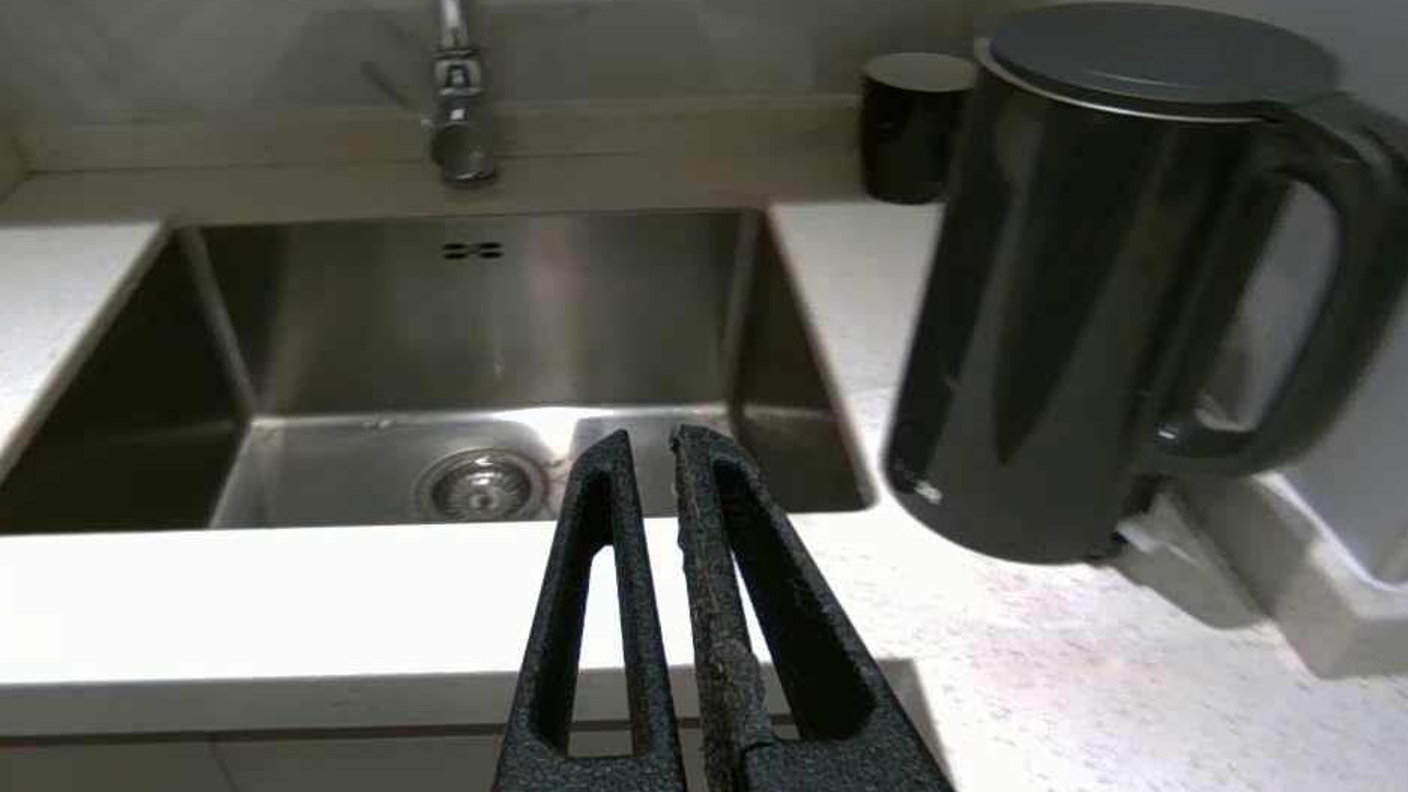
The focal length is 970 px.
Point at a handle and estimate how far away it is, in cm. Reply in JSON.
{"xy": [1353, 154], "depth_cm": 31.9}
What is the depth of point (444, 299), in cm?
86.2
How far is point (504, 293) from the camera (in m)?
0.859
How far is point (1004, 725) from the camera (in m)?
0.408
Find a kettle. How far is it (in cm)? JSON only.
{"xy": [1153, 116], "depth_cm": 34.6}
